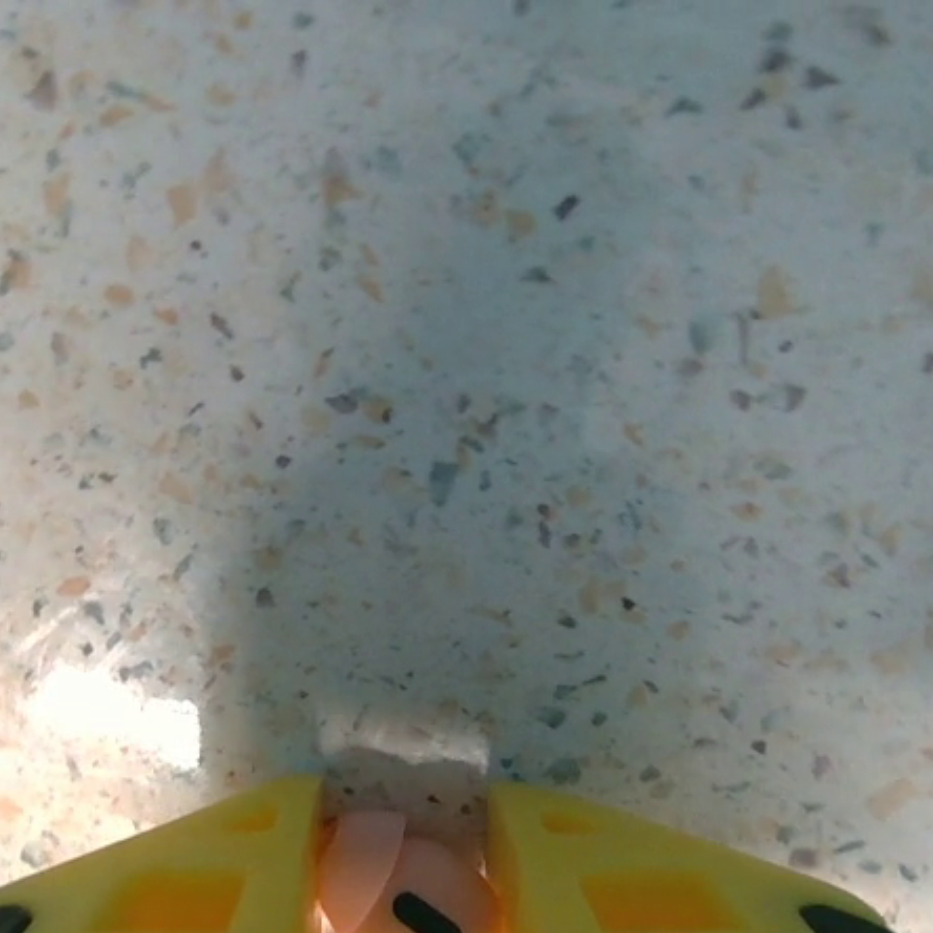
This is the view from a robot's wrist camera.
- What's the depth of the pinkish-beige earbud in this frame?
- 0.083 m
- I'd like to know the vertical offset, gripper frame, from my fingers' line to the pinkish-beige earbud.
- down 0.001 m
